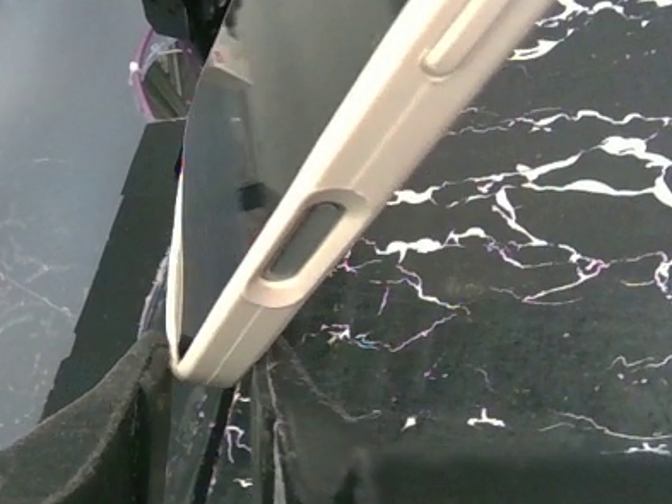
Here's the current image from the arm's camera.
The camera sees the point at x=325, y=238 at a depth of 9.8 cm.
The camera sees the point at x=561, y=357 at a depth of 34.8 cm.
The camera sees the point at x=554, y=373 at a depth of 34.5 cm.
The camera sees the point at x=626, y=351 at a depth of 34.1 cm.
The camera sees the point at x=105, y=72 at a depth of 59.4 cm.
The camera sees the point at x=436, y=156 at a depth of 43.2 cm.
